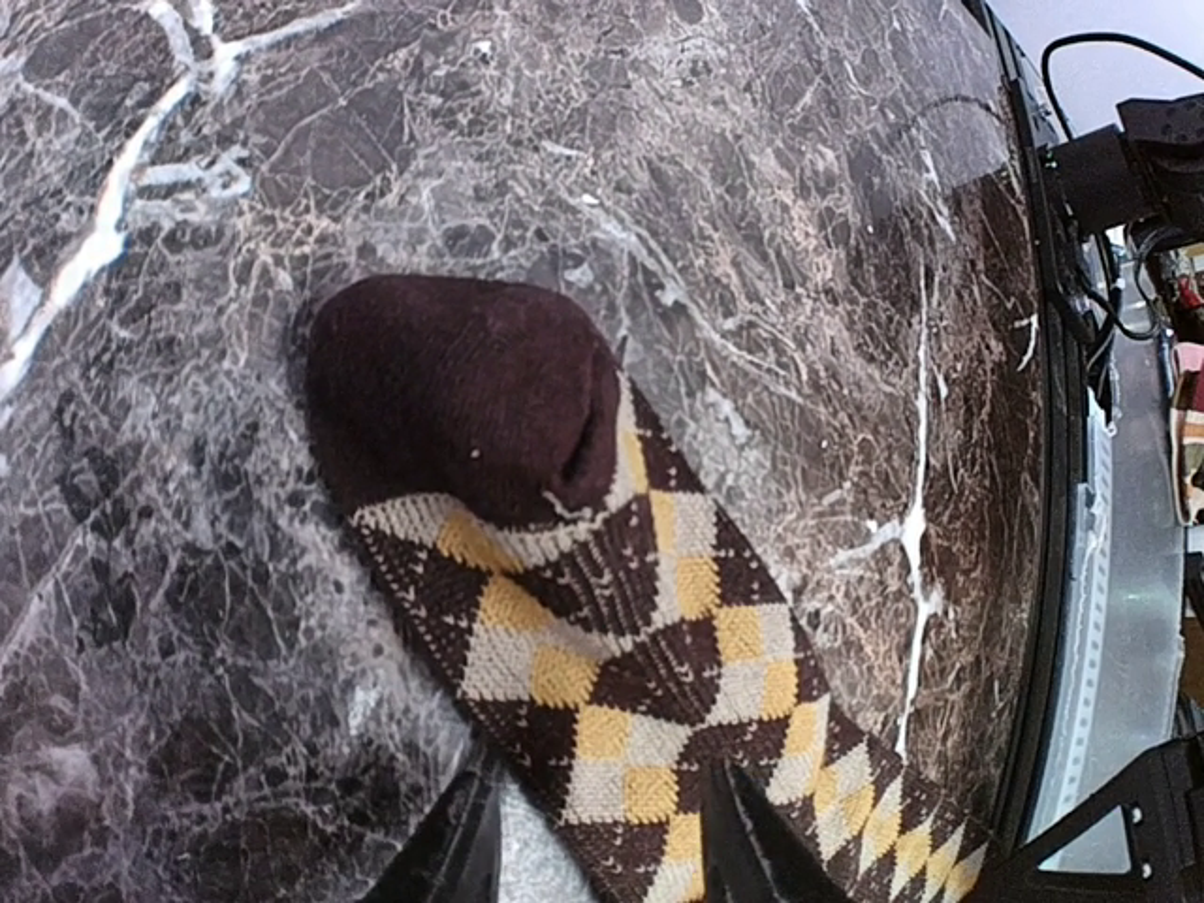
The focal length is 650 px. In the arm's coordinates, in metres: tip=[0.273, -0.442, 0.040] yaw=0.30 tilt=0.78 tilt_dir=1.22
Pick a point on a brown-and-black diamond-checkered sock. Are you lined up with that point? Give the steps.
Brown-and-black diamond-checkered sock: pixel (599, 616)
Going straight down, the gripper lands at: (546, 762)
Error right in the picture: about 0.004 m
Error up in the picture: about 0.027 m
Picture right, in the arm's axes = (cos(yaw), sin(yaw)) = (cos(0.30), sin(0.30)) = (0.955, 0.296)
Picture up, in the arm's axes = (-sin(yaw), cos(yaw)) = (-0.296, 0.955)
Move = error right * picture right + error up * picture up = 0.004 * (0.955, 0.296) + 0.027 * (-0.296, 0.955) = (-0.004, 0.027) m
New position = tip + move = (0.273, -0.442) + (-0.004, 0.027) = (0.269, -0.415) m
Distance to move = sqrt((-0.004)^2 + 0.027^2) = 0.027 m
Lined up (within 0.02 m)? 0.027 >= 0.02, so no
